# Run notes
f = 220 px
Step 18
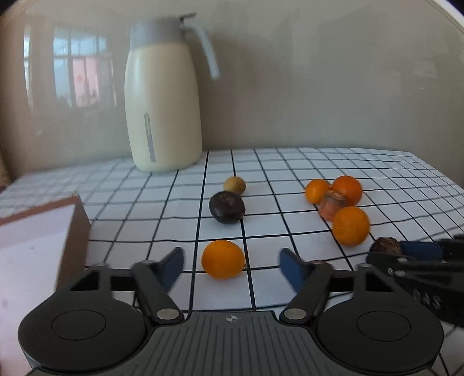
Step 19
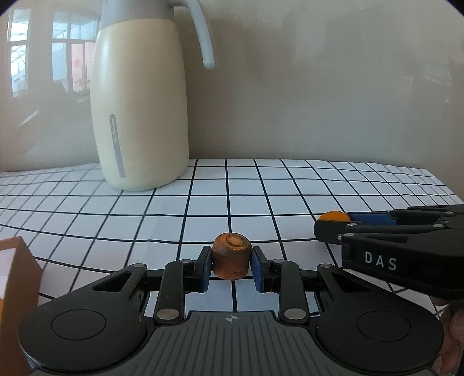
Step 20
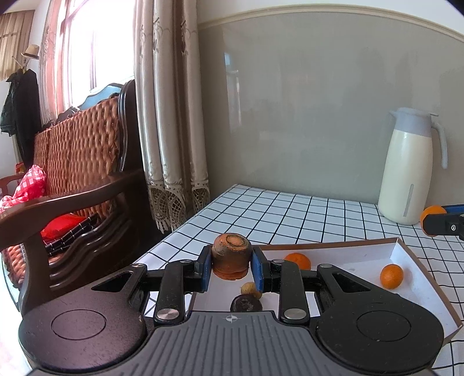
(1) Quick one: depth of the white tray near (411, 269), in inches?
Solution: 9.6 inches
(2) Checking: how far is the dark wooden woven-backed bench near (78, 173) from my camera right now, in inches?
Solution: 32.2 inches
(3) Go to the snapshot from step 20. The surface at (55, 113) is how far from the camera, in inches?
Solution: 46.7 inches
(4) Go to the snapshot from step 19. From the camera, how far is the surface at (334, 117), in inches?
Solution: 13.5 inches
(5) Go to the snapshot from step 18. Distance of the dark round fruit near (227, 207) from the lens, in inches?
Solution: 9.0 inches
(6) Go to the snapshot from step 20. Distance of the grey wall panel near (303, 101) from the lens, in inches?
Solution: 20.6 inches
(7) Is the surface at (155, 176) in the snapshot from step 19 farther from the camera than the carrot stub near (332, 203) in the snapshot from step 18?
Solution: Yes
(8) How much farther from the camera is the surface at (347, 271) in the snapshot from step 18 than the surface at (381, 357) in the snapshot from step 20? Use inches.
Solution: 2.0 inches
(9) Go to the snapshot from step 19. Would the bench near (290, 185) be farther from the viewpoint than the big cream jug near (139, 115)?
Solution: Yes
